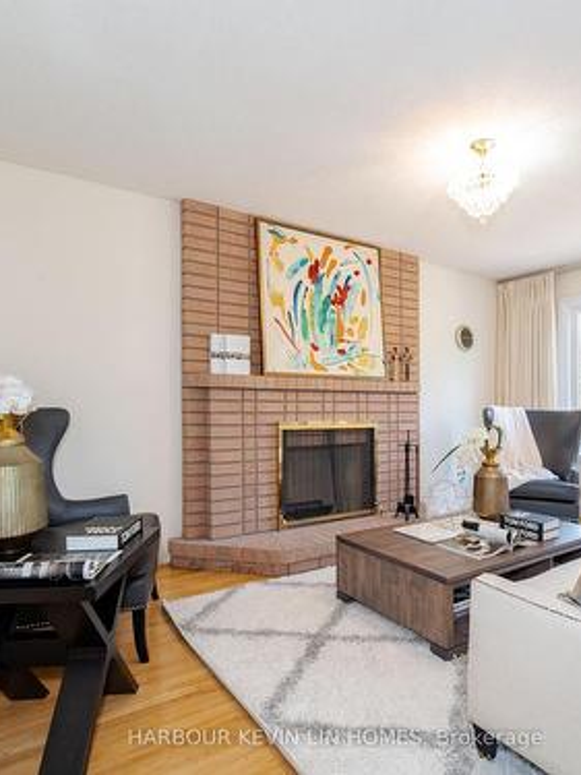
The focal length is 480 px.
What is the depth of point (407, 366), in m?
4.219
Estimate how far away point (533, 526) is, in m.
2.214
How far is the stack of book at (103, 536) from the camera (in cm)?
144.0
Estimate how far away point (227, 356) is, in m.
3.230
